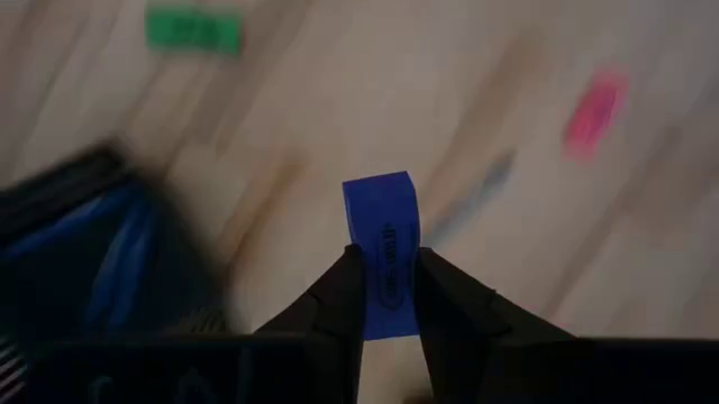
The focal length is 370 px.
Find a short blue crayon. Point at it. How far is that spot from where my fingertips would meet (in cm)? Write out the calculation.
Where the fingertips would meet: at (395, 269), depth ~ 11.0 cm
Short blue crayon: at (383, 253), depth ~ 10.3 cm
Ahead = object depth - fingertip depth = 10.3 - 11.0 = -0.7 cm
Right of the fingertips ~ -0.4 cm
Down from the fingertips ~ -0.6 cm
Straight-line distance = sqrt(ahead**2 + right**2 + down**2) = sqrt((-0.7)**2 + (-0.4)**2 + (-0.6)**2) = 1.0 cm
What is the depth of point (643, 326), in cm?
28.6
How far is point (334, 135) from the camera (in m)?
0.221
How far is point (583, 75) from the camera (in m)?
0.237
